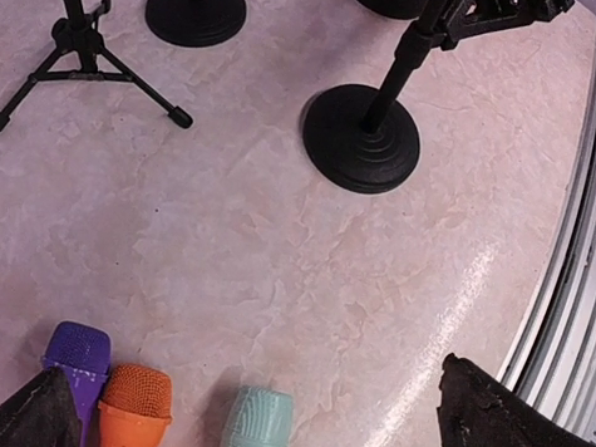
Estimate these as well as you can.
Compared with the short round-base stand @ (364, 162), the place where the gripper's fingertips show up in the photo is lower.
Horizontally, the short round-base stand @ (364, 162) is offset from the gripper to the right.
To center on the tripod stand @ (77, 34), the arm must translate left.
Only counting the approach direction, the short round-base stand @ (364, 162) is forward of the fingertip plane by 28.3 centimeters.
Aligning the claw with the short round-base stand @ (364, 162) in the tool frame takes 9.8 centimeters right and 7.2 centimeters down.
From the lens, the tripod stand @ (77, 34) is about 33.7 centimeters away.
